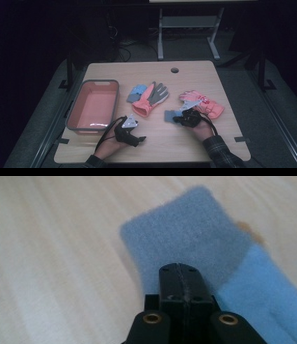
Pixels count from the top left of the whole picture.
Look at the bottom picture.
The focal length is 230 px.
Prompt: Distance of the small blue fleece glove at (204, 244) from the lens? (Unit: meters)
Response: 0.114 m or so.

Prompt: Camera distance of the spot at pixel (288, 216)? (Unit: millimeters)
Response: The camera is 131 mm from the spot at pixel (288, 216).

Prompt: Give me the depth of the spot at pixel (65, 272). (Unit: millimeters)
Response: 130 mm, roughly.

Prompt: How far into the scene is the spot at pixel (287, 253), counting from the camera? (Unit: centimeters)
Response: Its depth is about 12.0 cm.

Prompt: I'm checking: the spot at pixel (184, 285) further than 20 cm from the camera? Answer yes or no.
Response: no

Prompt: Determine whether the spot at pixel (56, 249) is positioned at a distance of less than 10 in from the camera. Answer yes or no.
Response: yes

